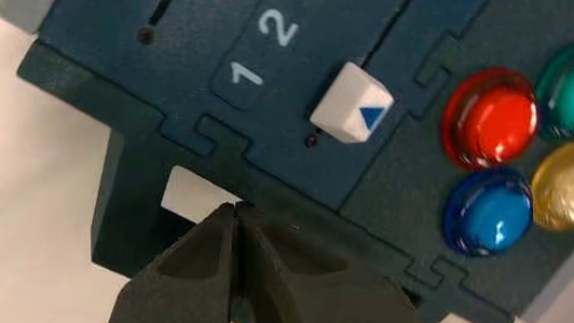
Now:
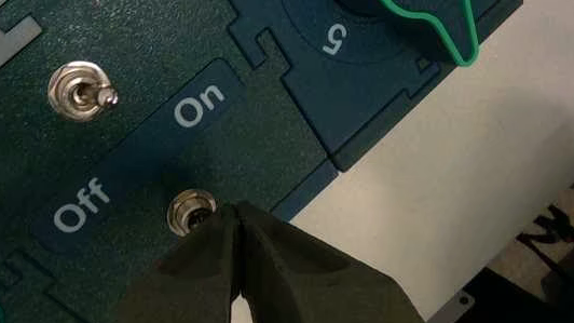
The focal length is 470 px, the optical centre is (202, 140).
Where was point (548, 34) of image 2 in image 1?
out of view
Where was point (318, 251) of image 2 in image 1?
on the gripper
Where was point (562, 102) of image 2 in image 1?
out of view
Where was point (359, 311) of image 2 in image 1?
on the gripper
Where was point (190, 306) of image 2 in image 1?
on the gripper
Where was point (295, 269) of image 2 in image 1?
on the gripper
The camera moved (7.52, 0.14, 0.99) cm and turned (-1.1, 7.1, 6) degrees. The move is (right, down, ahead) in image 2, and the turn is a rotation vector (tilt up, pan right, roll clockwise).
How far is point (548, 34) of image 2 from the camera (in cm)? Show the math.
Same point in image 1: out of view, so can't triangulate
Depth ~ 32.1 cm
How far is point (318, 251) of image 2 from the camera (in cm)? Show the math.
Same point in image 1: it moves with the camera, so can't triangulate
Depth ~ 9.9 cm
